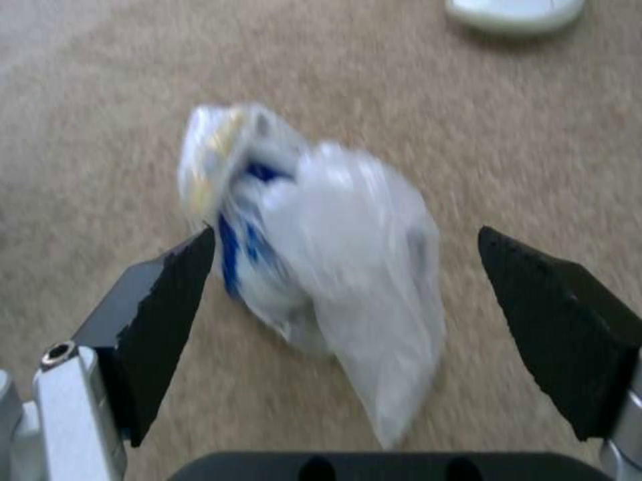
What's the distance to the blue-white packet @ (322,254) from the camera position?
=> Depth: 5.1 inches.
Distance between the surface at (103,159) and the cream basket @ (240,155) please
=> The camera can't see the cream basket from here.
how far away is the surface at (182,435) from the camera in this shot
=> Looks like 5.7 inches.
